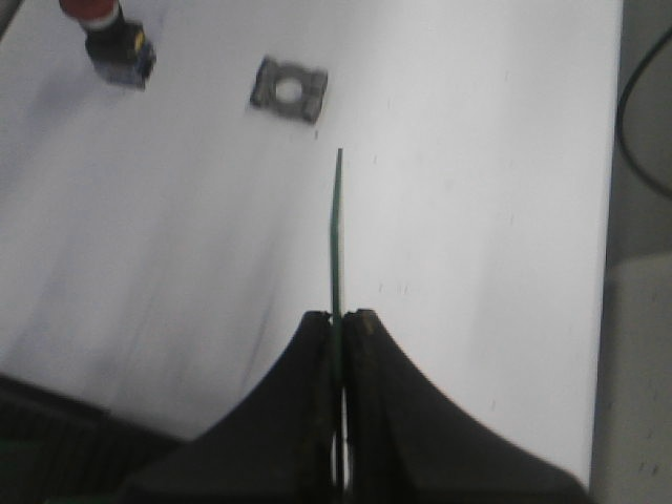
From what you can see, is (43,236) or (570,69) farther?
(570,69)

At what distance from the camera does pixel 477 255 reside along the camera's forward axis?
353 millimetres

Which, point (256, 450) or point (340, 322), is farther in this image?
point (340, 322)

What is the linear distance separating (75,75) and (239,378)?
275 mm

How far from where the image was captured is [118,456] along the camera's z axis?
27.8cm

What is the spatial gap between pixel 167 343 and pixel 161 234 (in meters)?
0.077

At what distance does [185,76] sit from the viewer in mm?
412

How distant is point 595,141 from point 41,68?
433 millimetres

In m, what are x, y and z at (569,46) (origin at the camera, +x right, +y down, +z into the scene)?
(0.185, -0.145, 0.413)

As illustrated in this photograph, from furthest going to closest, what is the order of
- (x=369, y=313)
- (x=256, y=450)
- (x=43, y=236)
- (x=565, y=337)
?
1. (x=43, y=236)
2. (x=565, y=337)
3. (x=369, y=313)
4. (x=256, y=450)

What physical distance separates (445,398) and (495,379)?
26.2cm

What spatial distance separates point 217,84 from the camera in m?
0.409

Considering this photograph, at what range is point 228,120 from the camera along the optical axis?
0.397m

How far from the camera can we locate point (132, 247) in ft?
1.180

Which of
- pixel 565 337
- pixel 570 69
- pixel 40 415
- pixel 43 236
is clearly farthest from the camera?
pixel 570 69

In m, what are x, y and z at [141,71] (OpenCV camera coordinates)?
(-0.148, -0.119, 0.393)

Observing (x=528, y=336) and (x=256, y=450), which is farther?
(x=528, y=336)

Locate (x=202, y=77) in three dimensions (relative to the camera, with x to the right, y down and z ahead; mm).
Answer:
(-107, -121, 411)

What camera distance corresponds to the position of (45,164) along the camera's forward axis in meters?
0.385

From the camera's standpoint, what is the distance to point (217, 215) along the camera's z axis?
1.206ft

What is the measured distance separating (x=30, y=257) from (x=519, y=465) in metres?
0.377

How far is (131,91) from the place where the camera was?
16.00 inches

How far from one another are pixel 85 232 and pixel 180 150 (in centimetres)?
8.8
